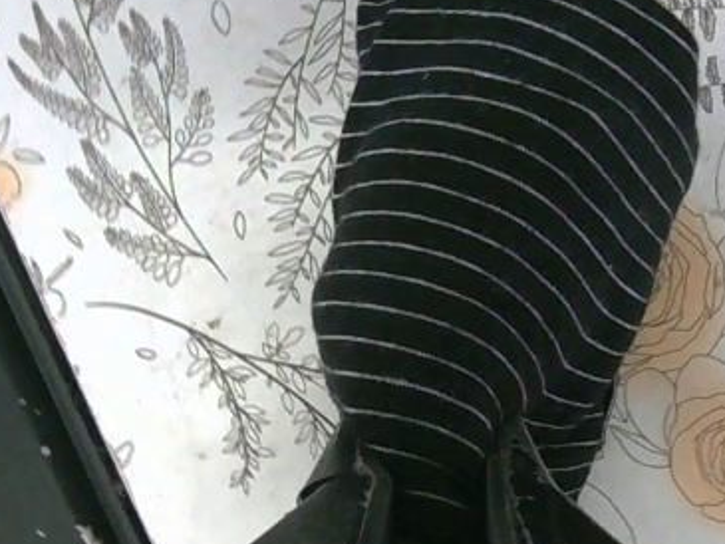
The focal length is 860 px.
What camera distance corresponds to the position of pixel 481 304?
12.7 cm

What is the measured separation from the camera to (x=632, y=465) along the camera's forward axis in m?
0.169

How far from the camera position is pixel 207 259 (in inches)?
7.39

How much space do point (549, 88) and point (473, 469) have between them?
0.194ft

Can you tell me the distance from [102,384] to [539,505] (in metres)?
0.115

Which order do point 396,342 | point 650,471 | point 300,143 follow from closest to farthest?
point 396,342, point 650,471, point 300,143

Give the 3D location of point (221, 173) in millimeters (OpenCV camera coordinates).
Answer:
(-30, -21, 191)

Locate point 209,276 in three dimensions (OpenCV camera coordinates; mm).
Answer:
(-32, 1, 187)

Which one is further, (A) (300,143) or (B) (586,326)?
(A) (300,143)

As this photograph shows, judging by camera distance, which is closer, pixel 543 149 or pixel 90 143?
pixel 543 149

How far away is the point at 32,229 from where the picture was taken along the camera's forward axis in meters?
0.194

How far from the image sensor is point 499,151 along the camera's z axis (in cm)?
13.0

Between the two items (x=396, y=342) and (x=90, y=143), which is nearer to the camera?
(x=396, y=342)

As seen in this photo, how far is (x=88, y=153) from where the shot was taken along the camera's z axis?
195 millimetres

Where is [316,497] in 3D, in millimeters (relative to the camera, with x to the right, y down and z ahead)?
(-5, 28, 105)

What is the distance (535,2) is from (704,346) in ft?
0.263

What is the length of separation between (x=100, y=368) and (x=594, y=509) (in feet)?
0.352

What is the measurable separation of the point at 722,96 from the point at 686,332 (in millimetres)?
52

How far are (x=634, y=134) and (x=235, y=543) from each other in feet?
0.367

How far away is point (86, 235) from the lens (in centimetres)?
19.2

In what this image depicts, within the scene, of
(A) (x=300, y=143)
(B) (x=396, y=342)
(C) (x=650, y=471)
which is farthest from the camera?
(A) (x=300, y=143)

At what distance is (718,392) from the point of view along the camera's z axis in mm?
169

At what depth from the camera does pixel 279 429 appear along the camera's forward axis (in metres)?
0.179
